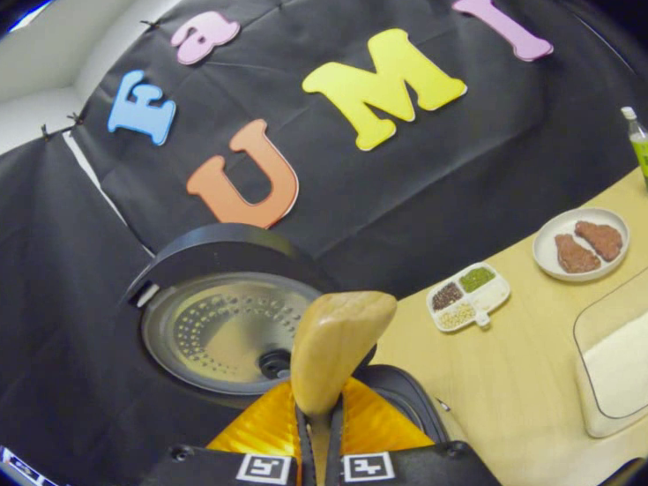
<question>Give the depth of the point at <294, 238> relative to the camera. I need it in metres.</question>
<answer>0.762 m</answer>
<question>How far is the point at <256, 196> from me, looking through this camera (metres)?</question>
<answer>0.751 m</answer>
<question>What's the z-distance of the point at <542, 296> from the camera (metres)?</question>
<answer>0.373 m</answer>
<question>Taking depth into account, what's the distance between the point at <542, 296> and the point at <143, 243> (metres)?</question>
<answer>1.089 m</answer>
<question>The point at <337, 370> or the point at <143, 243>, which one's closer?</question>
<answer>The point at <337, 370></answer>
